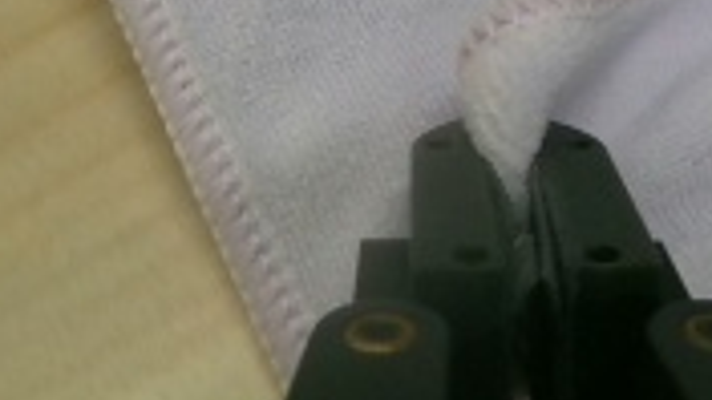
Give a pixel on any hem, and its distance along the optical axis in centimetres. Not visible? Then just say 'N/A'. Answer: <499, 82>, 11 cm
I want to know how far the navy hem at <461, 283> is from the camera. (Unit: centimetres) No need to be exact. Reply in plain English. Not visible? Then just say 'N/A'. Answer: N/A
